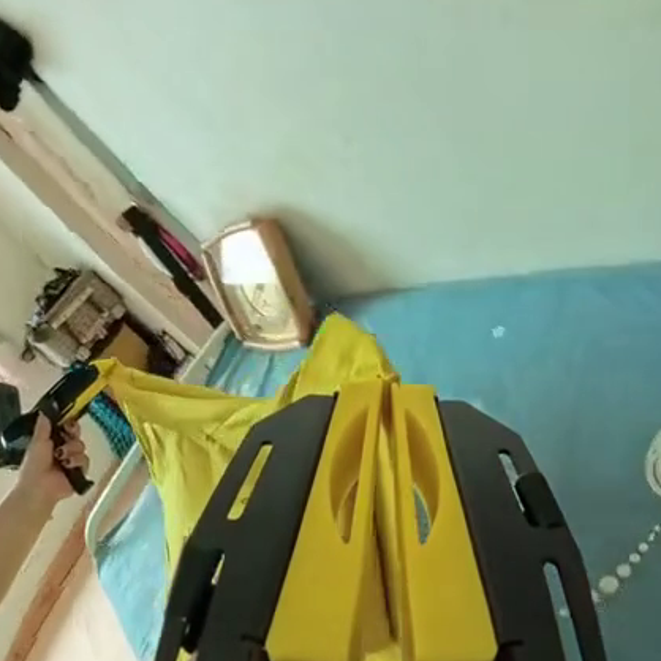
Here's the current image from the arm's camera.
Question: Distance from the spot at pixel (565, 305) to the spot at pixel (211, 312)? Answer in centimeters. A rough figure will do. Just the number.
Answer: 128

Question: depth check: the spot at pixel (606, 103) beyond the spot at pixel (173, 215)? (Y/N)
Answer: N.

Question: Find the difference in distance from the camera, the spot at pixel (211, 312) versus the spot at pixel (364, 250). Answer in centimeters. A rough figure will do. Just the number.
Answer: 58

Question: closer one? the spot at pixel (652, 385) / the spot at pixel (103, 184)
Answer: spot at pixel (652, 385)

